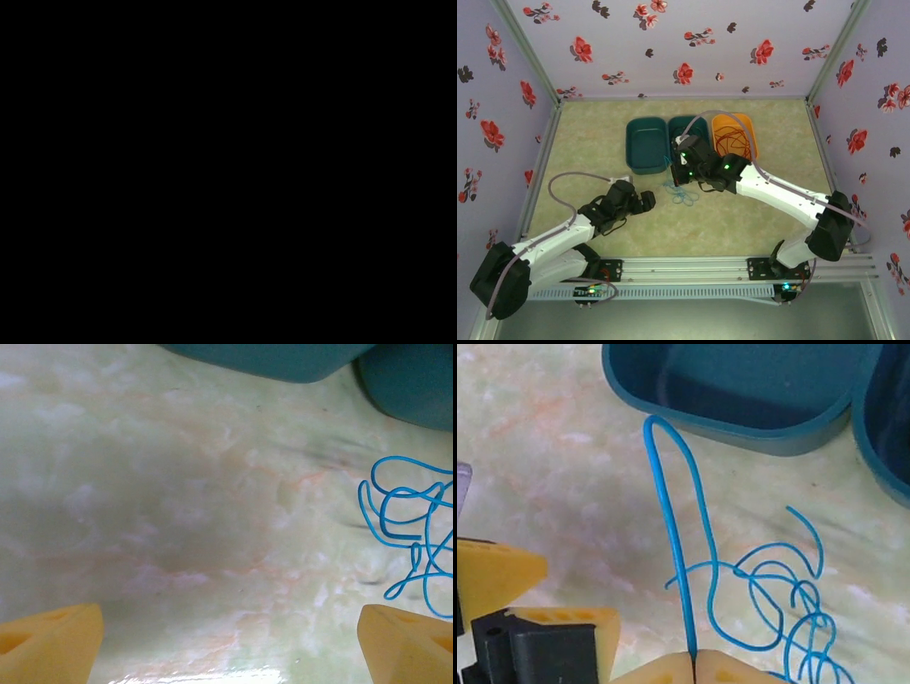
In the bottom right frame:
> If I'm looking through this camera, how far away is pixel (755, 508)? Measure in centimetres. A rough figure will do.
31 centimetres
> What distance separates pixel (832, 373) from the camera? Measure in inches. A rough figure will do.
12 inches
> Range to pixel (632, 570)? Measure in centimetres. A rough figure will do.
33 centimetres
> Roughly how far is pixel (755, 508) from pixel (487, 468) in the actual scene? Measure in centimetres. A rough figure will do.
23 centimetres
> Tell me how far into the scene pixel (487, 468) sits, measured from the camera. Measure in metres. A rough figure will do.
0.39 metres
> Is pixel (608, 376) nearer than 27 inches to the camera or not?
yes
